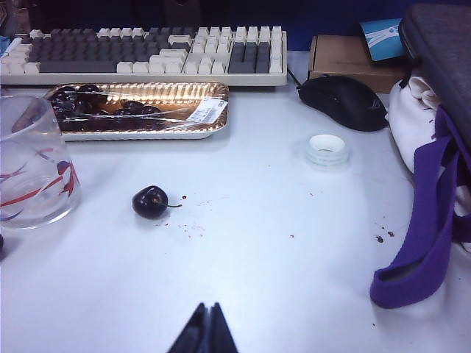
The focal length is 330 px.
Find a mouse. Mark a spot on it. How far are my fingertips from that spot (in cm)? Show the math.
Where the fingertips would meet: pixel (208, 305), depth ≈ 9.6 cm
Mouse: pixel (344, 98), depth ≈ 41.1 cm
Ahead = object depth − fingertip depth = 41.1 − 9.6 = 31.5 cm
Right of the fingertips ≈ 13.7 cm
Down from the fingertips ≈ -13.1 cm
Distance = √(ahead² + right² + down²) = √(31.5² + 13.7² + (-13.1)²) = 36.8 cm
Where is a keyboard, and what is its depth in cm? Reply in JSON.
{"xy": [243, 56], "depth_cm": 50.2}
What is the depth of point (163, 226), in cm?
28.8
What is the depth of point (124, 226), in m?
0.289
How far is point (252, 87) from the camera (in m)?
0.512
